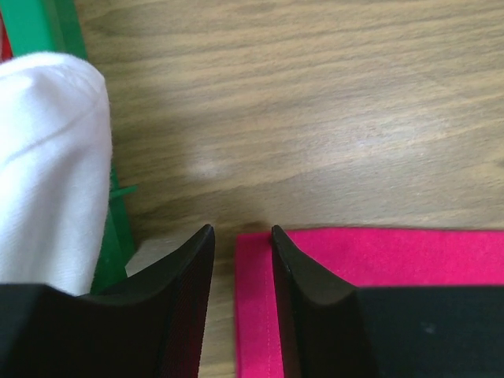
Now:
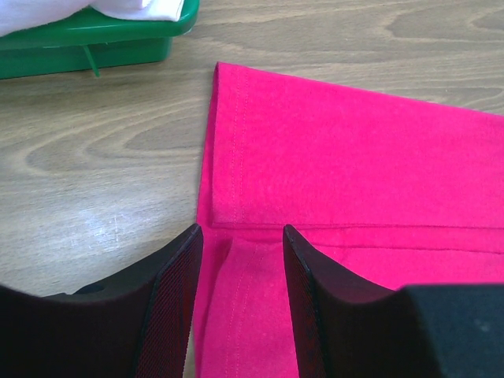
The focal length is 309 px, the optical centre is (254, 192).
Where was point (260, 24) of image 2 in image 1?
[274, 185]
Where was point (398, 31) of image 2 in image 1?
out of view
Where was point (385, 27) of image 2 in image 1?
[498, 164]
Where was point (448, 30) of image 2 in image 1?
out of view
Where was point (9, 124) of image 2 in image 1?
out of view
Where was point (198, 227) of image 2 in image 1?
on the gripper
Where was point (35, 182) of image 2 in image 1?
out of view
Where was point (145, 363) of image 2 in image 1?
on the gripper
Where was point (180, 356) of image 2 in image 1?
on the gripper
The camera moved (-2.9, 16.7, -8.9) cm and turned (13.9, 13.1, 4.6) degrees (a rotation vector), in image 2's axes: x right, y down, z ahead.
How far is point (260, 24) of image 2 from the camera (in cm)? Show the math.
Same point in image 1: (274, 185)
Lens distortion: small
Without the rotation = (274, 185) rotated by (-13.9, -13.1, -4.6) degrees = (205, 263)
Parallax in y = 263 - 24 = 239 px
Pixels from centre = 263 - 192 = 71 px
Depth = (focal length * move down - pixels from centre * move ahead) / parallax = (309 * 16.7 - 71 * (-8.9)) / 239 = (5160.3 - (-631.9)) / 239 = 5792.2 / 239 = 24.2 cm
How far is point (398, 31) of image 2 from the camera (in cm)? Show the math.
Same point in image 1: out of view, so can't triangulate
Depth by eye ~ 27.8 cm
